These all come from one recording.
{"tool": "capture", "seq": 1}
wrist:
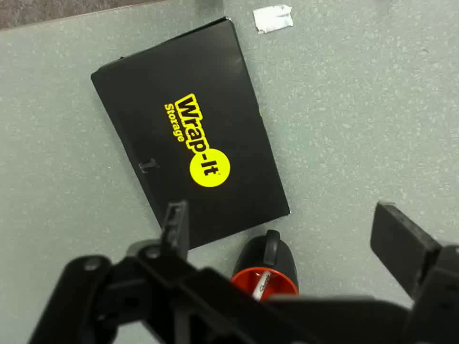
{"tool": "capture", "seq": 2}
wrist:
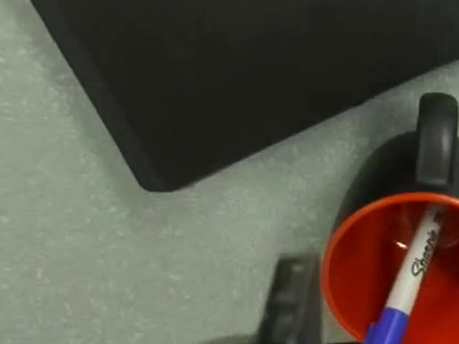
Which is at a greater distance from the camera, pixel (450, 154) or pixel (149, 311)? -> Looks like pixel (149, 311).
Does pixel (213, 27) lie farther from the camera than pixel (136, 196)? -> No.
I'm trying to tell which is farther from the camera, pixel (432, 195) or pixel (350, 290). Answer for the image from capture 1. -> Pixel (350, 290), I'd say.
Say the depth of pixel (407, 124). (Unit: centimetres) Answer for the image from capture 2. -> Pixel (407, 124) sits about 40.1 centimetres away.
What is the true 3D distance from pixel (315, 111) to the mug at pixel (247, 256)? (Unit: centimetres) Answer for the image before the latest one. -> Straight line: 20.6 centimetres.
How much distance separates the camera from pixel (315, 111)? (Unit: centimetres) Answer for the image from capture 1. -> Its depth is about 43.0 centimetres.
